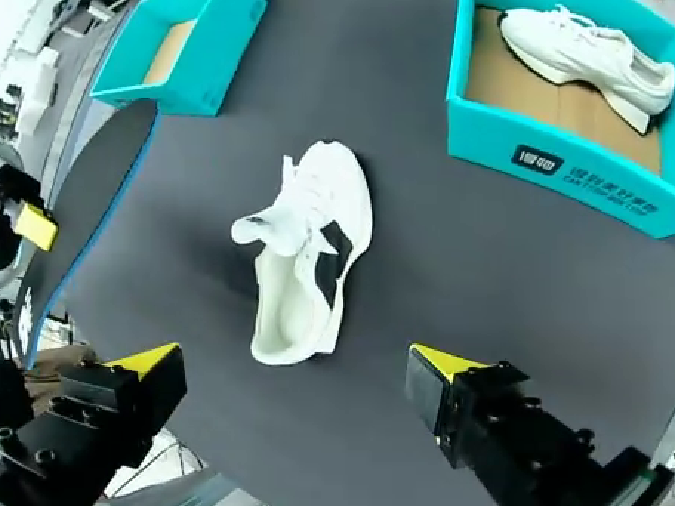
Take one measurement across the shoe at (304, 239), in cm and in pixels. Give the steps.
Physical size: about 25.0 cm
Edge pixels: (291, 161), (323, 353)
Apparent size = sqrt((323 - 291)^2 + (353 - 161)^2) = 195 px
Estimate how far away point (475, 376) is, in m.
0.074
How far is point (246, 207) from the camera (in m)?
0.499
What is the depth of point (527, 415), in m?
0.054
